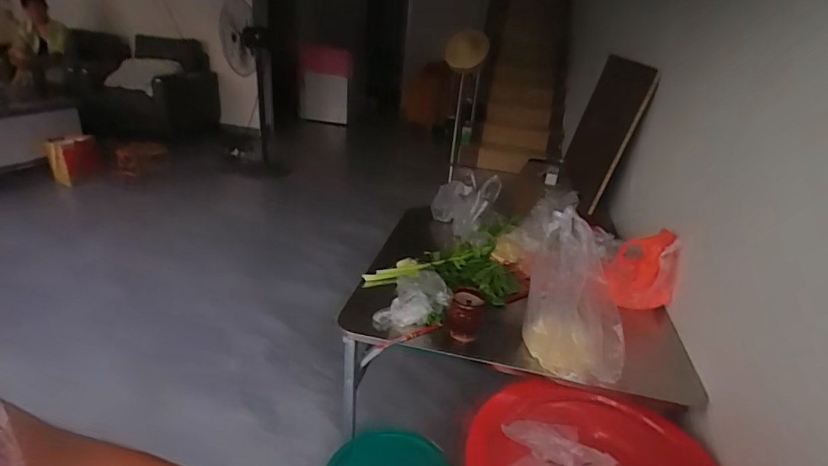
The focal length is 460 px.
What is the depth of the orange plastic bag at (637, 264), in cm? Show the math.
Edges: (643, 236), (643, 310)
Actual size ≈ 20.4 cm
Size in the image = 310 − 236 = 74 px
Depth = focal length × actual size ÷ size in the image = 460 × 20.4 ÷ 74 = 126.8 cm
